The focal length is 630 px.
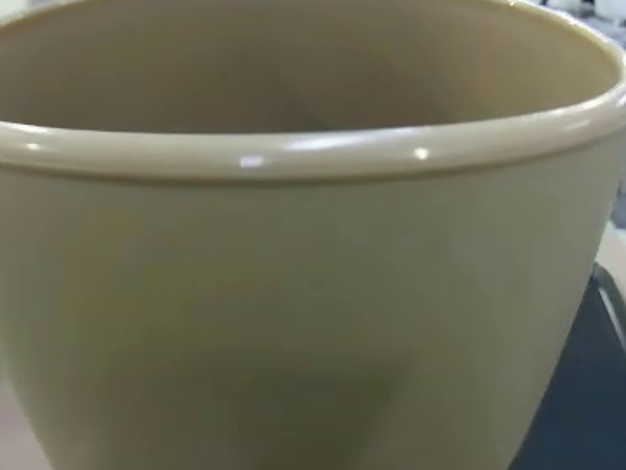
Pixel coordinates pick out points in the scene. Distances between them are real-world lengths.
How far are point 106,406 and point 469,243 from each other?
3.7cm

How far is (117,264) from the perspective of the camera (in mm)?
47

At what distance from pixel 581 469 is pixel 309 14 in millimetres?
405

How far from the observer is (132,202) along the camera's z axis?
4.4cm

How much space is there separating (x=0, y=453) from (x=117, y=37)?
0.413 m

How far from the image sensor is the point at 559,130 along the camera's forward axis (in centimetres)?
4.8

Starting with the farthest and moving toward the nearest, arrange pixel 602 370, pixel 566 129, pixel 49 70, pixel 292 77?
1. pixel 602 370
2. pixel 292 77
3. pixel 49 70
4. pixel 566 129

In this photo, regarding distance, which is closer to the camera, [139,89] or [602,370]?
[139,89]

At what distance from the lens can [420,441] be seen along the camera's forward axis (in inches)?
2.44

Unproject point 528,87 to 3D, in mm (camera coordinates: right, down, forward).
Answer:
(32, -22, 88)

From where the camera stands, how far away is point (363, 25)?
0.102 meters

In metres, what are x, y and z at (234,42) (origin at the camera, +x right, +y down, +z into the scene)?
(-0.013, -0.033, 0.104)

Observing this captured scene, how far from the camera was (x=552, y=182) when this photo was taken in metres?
0.050

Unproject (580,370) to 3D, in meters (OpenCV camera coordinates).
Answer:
(0.229, 0.110, 0.496)

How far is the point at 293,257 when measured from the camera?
47 millimetres

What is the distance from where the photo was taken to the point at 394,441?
0.060m

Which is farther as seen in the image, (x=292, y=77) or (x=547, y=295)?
(x=292, y=77)

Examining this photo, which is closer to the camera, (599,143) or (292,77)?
(599,143)

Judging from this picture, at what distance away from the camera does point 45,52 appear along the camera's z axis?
0.084 metres

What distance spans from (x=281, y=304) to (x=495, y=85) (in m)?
0.061

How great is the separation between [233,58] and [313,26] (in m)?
0.015

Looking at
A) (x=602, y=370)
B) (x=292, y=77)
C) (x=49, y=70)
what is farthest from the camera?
(x=602, y=370)

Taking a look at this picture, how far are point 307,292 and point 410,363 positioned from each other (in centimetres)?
1.3
